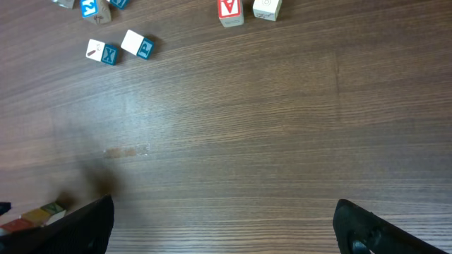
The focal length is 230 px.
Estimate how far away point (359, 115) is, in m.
0.297
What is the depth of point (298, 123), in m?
0.316
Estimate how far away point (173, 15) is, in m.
0.355
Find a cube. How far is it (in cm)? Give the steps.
Location: (137, 44)
Opposite edges: (133, 54), (142, 36)
Size in pixels = sqrt((142 - 133)**2 + (54 - 36)**2) = 20 px
Real size ~ 2.9 cm
Distance from the camera = focal length * real size / size in pixels = 230 * 2.9 / 20 = 33.4 cm
